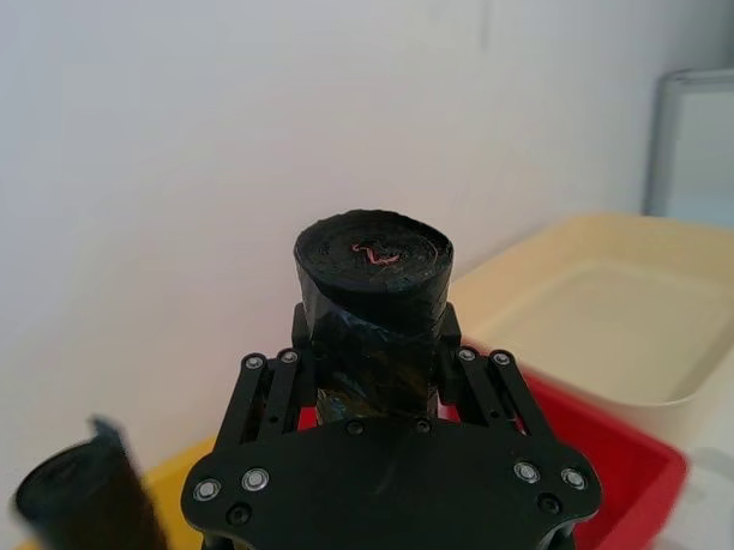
<question>Is the spot at pixel (x=695, y=144) nearer the camera than the spot at pixel (x=607, y=171) is?</question>
<answer>no</answer>
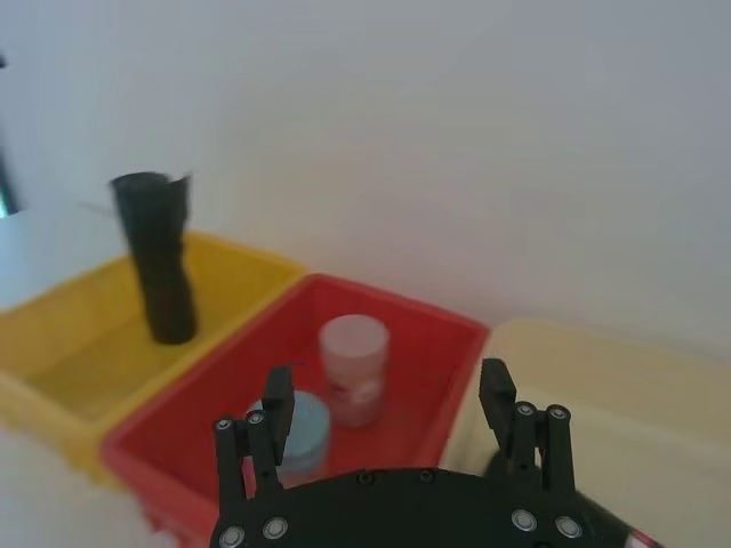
<question>Is the spot at pixel (x=559, y=143) nearer the camera than the spot at pixel (x=41, y=244) is?</question>
<answer>yes</answer>
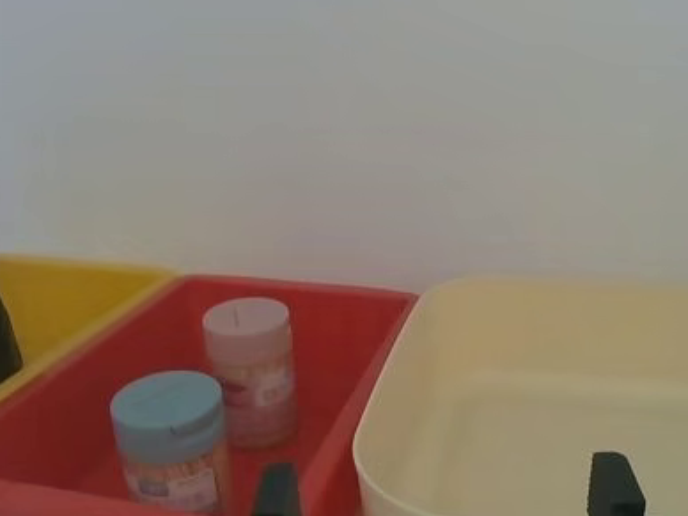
<question>Is the spot at pixel (x=133, y=231) nearer the camera than the spot at pixel (x=515, y=328) is?</question>
<answer>no</answer>
